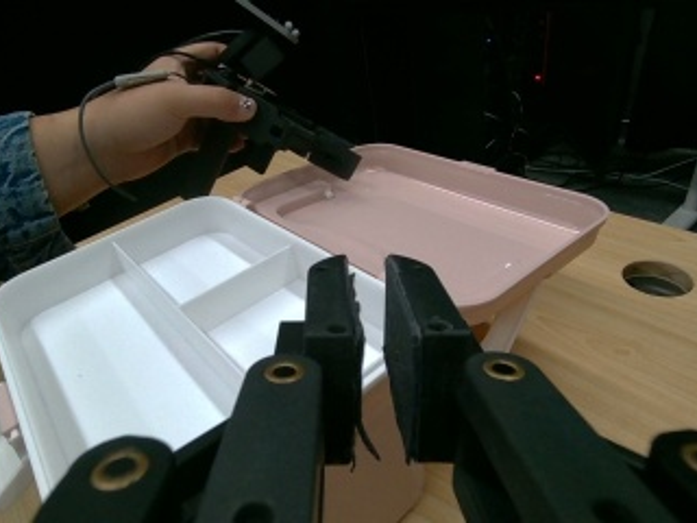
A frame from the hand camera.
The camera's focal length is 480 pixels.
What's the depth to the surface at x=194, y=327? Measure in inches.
Roughly 8.8 in.

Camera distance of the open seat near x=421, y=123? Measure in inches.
I'd need a view that shows the open seat, and this one doesn't.

